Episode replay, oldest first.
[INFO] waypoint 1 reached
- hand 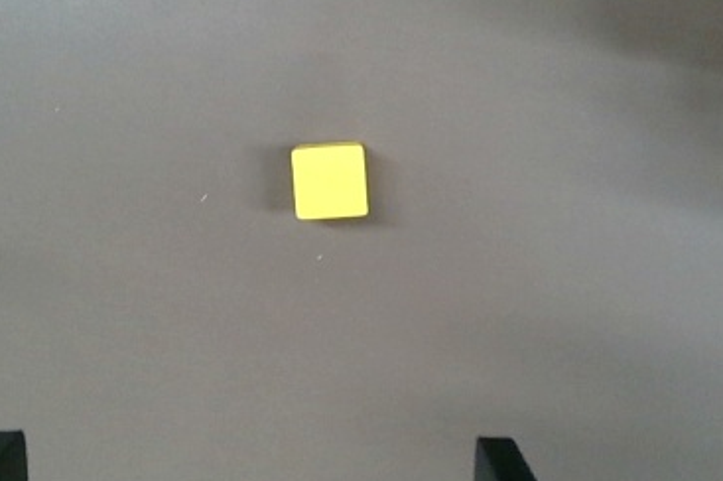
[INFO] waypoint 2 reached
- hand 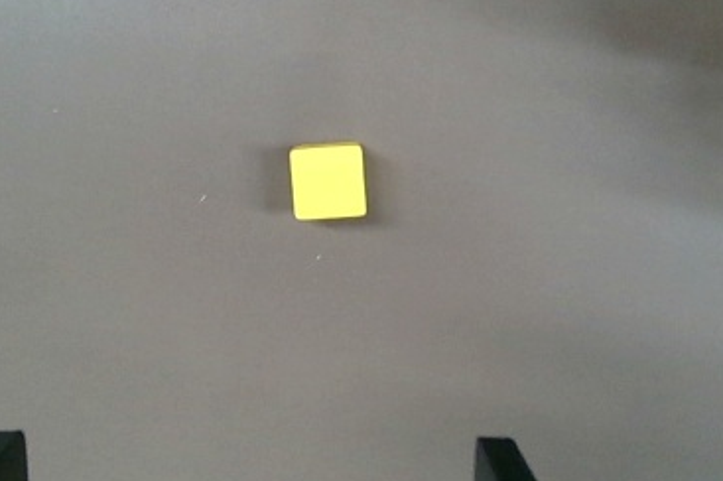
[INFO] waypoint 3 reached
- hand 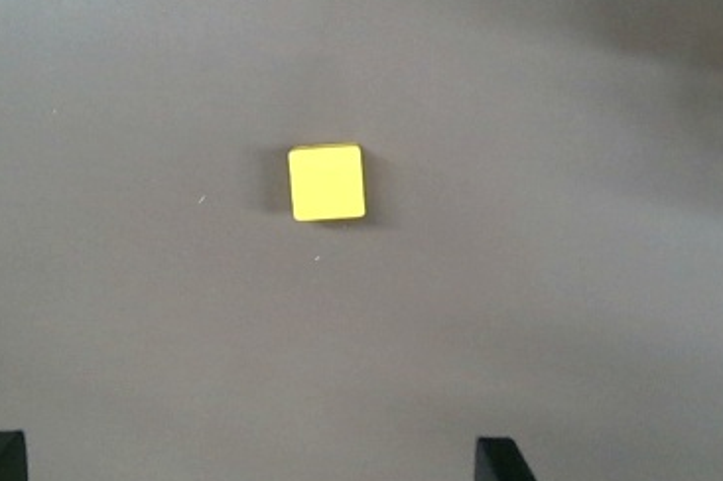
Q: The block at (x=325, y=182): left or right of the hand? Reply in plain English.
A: It's right for the block at (x=325, y=182).
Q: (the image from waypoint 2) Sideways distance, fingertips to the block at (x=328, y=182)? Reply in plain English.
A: Approximately 28 mm to the right.
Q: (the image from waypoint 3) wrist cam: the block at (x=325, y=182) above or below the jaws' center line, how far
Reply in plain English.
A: Move 15 mm up.
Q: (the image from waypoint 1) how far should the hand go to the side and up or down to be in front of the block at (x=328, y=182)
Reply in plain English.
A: Needs 28 mm to the right and 15 mm up to point at the block at (x=328, y=182).
